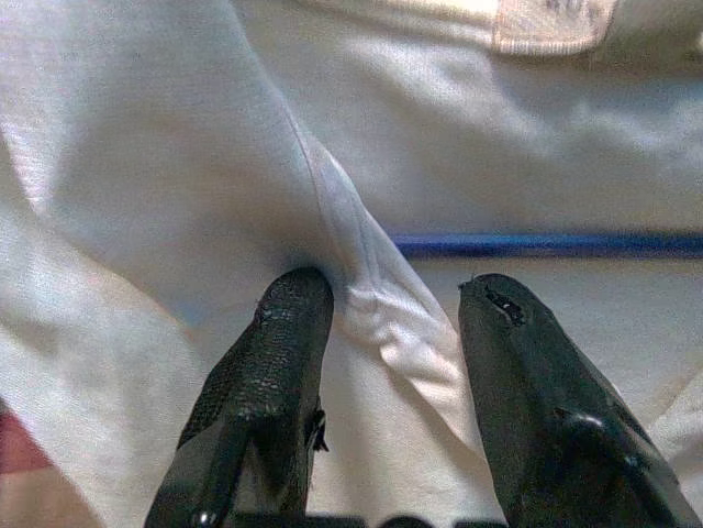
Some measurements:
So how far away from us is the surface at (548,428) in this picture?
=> 61 millimetres
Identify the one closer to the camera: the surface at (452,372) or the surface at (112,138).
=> the surface at (112,138)
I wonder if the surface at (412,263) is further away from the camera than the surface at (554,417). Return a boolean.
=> true
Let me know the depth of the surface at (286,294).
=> 84 millimetres
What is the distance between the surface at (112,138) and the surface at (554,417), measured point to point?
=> 78 millimetres
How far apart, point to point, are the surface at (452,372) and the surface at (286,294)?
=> 45 millimetres
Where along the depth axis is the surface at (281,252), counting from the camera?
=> 96 millimetres
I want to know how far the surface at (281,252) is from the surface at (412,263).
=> 38 millimetres
